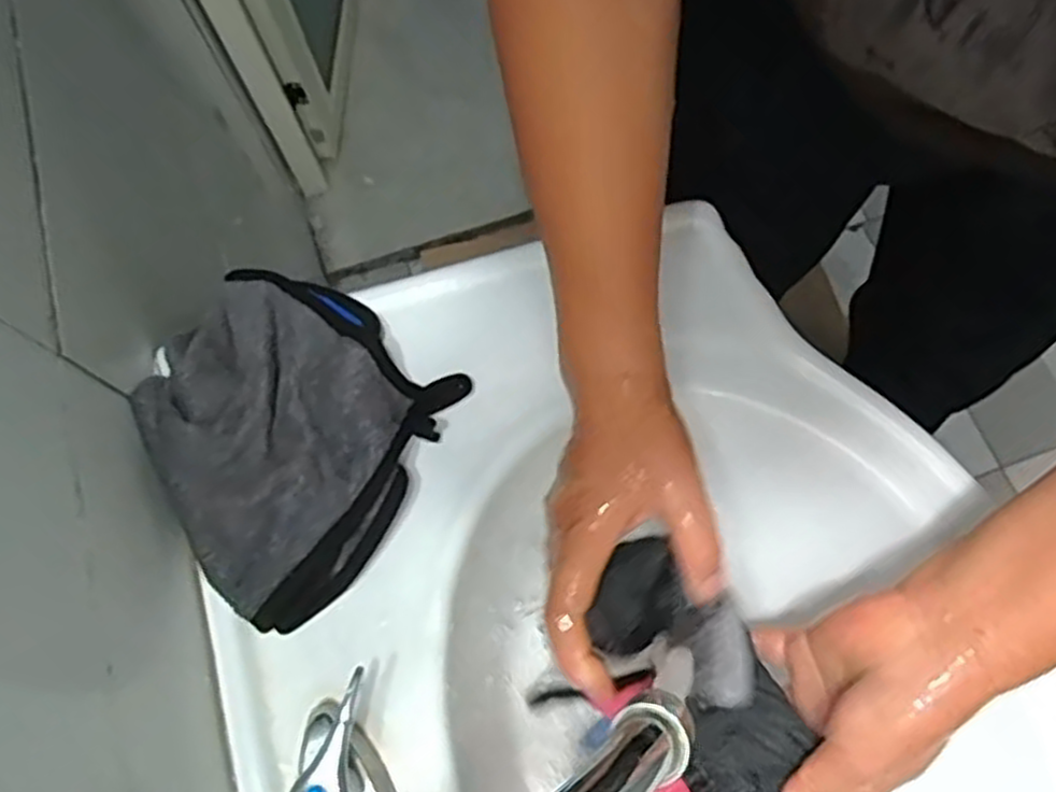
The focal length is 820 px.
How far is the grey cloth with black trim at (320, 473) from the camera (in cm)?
44.2
